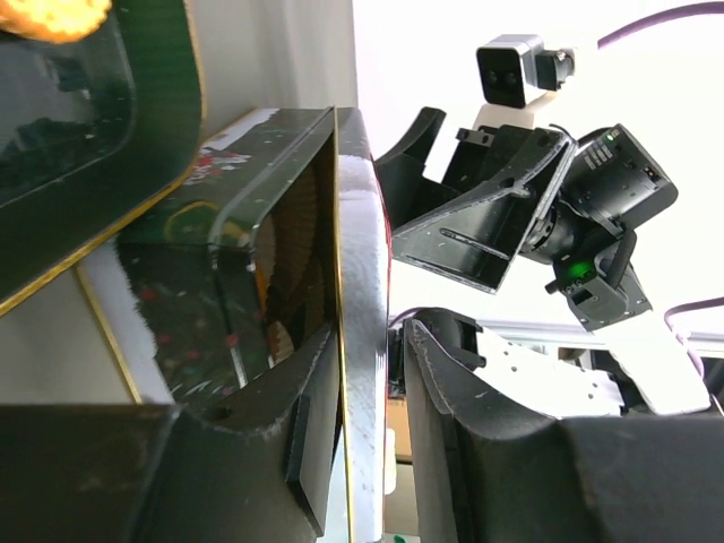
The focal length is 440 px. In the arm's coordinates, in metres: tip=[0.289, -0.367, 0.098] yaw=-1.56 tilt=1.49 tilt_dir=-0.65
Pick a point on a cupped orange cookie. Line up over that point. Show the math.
Cupped orange cookie: at (57, 22)
Where the gripper would land: (143, 326)
Error right in the picture: about -0.060 m
Error up in the picture: about 0.076 m
Picture right, in the arm's axes = (cos(yaw), sin(yaw)) = (cos(-1.56), sin(-1.56)) = (0.011, -1.000)
Picture up, in the arm's axes = (-sin(yaw), cos(yaw)) = (1.000, 0.011)
Move = error right * picture right + error up * picture up = -0.060 * (0.011, -1.000) + 0.076 * (1.000, 0.011) = (0.075, 0.061) m
Target = tip + move = (0.289, -0.367) + (0.075, 0.061) = (0.364, -0.306) m
Length of the move = sqrt(0.075^2 + 0.061^2) = 0.097 m
Already lined up (within 0.02 m)? 0.097 >= 0.02, so no
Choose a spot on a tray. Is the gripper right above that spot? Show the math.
Tray: at (102, 112)
Where the gripper would land: (143, 326)
Error right in the picture: about -0.030 m
Error up in the picture: about 0.067 m
Picture right, in the arm's axes = (cos(yaw), sin(yaw)) = (cos(-1.56), sin(-1.56)) = (0.011, -1.000)
Picture up, in the arm's axes = (-sin(yaw), cos(yaw)) = (1.000, 0.011)
Move = error right * picture right + error up * picture up = -0.030 * (0.011, -1.000) + 0.067 * (1.000, 0.011) = (0.067, 0.031) m
Target = tip + move = (0.289, -0.367) + (0.067, 0.031) = (0.356, -0.336) m
Length of the move = sqrt(0.067^2 + 0.031^2) = 0.074 m
Lined up (within 0.02 m)? 0.074 >= 0.02, so no
